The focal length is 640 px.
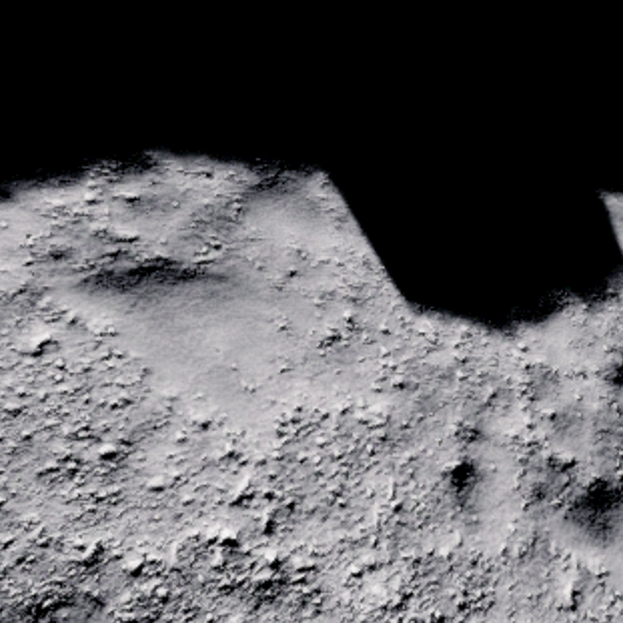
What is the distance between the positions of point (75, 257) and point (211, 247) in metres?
1.06

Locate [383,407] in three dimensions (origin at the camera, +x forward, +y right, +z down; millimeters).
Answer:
(5111, 577, 721)

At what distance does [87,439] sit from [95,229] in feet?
5.49

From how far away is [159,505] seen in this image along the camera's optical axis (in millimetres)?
4061

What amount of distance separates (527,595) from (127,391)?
10.2ft

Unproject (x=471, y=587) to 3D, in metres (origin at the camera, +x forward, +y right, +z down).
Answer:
(4.56, 1.11, 1.85)

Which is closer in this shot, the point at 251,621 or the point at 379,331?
the point at 251,621

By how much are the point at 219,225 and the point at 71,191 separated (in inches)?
46.9

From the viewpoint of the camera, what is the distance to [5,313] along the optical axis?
171 inches

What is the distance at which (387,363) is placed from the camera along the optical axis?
5.38 metres

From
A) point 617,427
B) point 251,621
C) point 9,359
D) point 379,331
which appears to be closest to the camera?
point 251,621

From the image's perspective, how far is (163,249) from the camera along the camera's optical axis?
512cm

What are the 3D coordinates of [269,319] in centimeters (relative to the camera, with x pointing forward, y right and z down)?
(515, -32, 3)

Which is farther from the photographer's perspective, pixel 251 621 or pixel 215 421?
pixel 215 421

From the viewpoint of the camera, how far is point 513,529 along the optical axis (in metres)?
4.97

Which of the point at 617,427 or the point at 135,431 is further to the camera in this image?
the point at 617,427

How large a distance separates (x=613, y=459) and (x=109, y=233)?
477 centimetres

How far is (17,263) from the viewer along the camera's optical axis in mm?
4563

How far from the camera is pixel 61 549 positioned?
3740mm

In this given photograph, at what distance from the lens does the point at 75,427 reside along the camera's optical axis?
412 centimetres

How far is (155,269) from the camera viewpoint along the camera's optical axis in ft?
16.4

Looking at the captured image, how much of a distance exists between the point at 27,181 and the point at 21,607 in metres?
2.96

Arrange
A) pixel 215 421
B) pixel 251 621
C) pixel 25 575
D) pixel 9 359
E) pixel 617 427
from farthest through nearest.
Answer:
pixel 617 427
pixel 215 421
pixel 9 359
pixel 251 621
pixel 25 575
